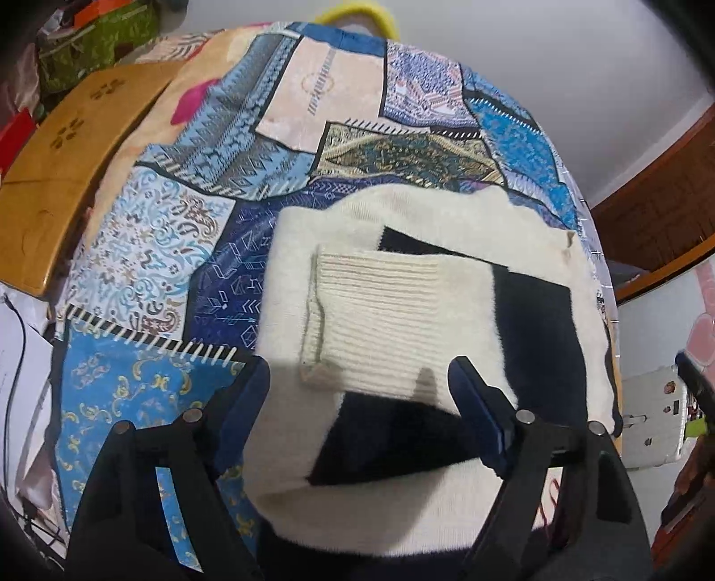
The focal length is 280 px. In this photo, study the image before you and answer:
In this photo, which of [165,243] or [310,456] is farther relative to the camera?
[165,243]

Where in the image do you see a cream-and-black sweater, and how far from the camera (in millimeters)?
[527, 268], 199 millimeters

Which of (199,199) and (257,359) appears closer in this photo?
(257,359)

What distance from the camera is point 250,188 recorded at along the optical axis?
0.238m

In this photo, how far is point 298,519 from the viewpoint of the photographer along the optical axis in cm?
10.0

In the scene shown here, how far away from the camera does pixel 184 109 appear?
25.1cm

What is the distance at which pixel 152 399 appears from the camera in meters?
0.137

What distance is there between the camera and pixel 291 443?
11.3 cm

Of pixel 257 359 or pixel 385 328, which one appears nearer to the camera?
pixel 257 359

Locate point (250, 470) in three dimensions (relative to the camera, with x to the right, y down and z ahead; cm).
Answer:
(-5.1, 8.7, 10.3)

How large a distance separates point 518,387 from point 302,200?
7.97 inches

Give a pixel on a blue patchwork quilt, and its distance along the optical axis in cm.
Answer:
(187, 250), 18.3 cm

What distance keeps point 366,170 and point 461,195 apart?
115 millimetres

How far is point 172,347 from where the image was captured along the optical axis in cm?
15.8

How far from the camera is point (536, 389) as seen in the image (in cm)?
14.3

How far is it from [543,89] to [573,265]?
1501 mm

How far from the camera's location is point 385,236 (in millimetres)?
168

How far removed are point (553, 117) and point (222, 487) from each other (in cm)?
195.4

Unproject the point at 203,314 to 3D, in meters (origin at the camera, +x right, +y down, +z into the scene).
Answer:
(-0.105, 0.018, 0.166)

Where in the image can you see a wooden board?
(67, 147)
